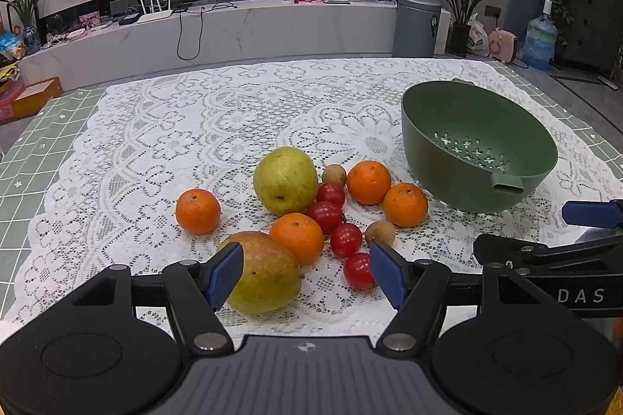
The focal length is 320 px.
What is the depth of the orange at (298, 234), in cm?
26.7
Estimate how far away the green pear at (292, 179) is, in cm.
29.5
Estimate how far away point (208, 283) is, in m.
0.102
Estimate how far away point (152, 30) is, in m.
1.490
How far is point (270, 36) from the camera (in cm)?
166.0
